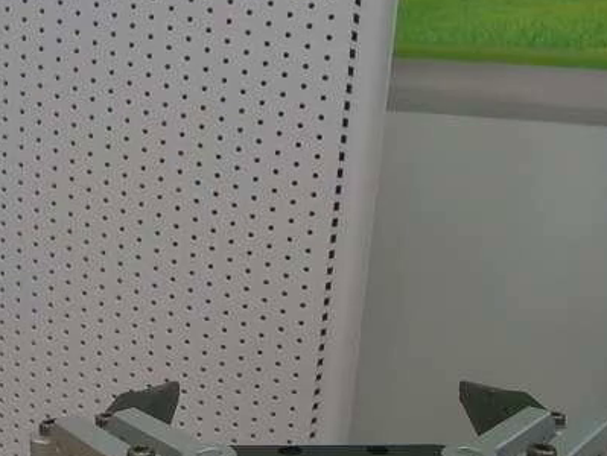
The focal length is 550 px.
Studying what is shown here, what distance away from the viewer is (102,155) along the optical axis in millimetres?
448

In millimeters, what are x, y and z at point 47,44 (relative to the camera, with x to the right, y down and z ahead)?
(-210, -150, 446)

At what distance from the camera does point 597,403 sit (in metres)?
0.835

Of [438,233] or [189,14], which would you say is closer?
[189,14]

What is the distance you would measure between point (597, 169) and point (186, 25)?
2.080 feet

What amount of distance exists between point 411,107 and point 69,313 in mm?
581

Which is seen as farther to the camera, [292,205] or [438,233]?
[438,233]

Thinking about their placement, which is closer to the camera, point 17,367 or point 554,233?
point 17,367

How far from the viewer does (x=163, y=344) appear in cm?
45.4

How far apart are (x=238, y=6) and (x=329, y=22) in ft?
0.234

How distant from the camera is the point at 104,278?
0.455m

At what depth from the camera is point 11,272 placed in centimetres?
46.5

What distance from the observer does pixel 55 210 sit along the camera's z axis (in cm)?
45.6

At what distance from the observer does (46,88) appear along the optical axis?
1.473 ft

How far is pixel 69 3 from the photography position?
1.451ft

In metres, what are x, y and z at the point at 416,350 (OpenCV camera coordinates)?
(0.173, 0.192, 0.872)

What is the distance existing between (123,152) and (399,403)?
629 mm

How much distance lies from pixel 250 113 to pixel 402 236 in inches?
18.95

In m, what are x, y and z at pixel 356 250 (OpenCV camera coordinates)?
(0.041, 0.018, 0.448)

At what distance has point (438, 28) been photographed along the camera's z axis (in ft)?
2.705
